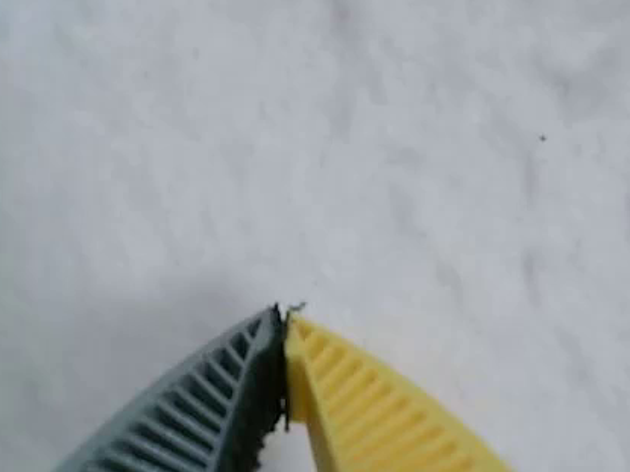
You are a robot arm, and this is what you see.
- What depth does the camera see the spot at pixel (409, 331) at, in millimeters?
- Depth: 144mm.
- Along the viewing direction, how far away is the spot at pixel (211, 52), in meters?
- Its depth is about 0.160m.
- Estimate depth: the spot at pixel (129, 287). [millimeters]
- It's roughly 154mm from the lens.
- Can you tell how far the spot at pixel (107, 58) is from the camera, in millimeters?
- Roughly 164mm.
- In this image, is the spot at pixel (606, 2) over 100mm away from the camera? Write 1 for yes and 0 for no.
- 1
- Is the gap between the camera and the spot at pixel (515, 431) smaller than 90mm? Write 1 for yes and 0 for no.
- 0
